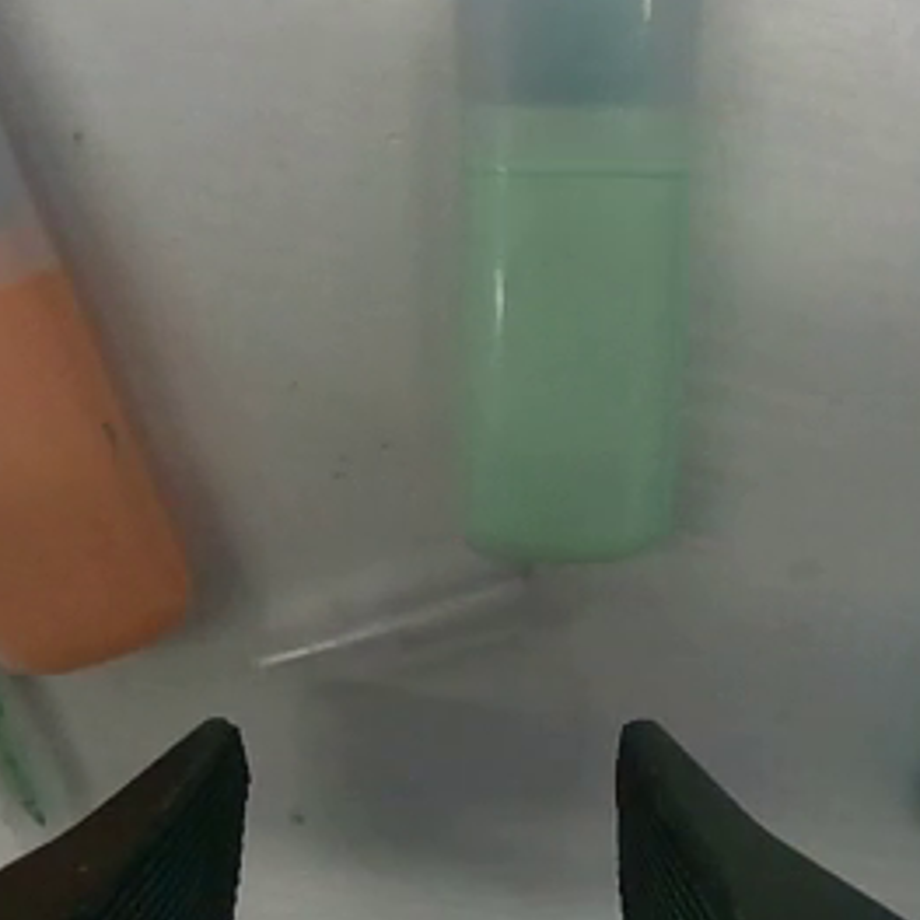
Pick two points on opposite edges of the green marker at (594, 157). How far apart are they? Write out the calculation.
Physical size ≈ 2.2 cm
Opposite edges: (466, 157), (690, 157)
Size in the image = 690 − 466 = 224 px
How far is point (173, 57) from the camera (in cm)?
13.9
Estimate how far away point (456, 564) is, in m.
0.160
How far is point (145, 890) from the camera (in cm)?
10.9
